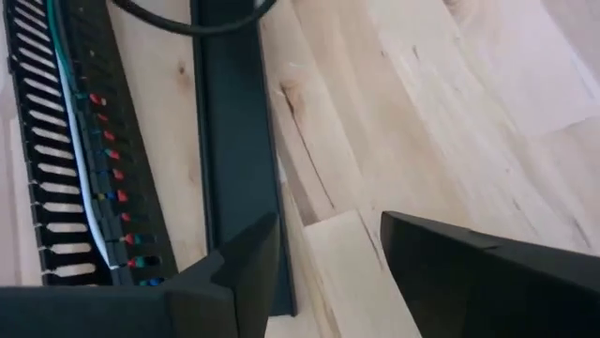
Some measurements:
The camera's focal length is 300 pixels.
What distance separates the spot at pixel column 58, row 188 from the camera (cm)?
20 centimetres.
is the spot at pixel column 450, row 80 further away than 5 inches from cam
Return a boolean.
True
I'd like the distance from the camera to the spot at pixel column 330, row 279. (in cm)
18 centimetres.
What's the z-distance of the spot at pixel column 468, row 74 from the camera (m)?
0.18 metres.
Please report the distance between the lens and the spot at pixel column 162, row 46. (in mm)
240 millimetres.
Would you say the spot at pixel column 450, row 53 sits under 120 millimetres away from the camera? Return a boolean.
False
